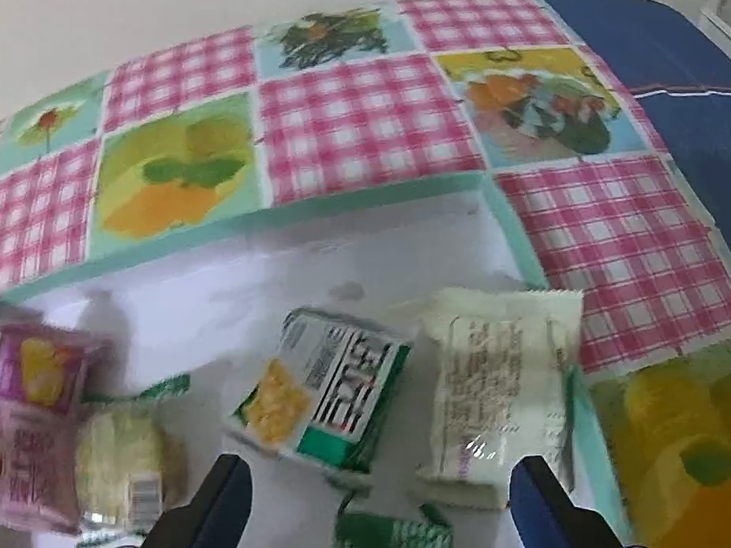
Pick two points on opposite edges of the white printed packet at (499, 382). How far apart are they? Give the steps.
Actual span ≈ 8.6 cm
Edge pixels: (495, 507), (503, 293)
Apparent span = √((503 - 495)² + (507 - 293)²) = 214 px
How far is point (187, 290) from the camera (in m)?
0.24
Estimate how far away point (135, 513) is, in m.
0.17
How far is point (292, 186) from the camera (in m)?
0.26
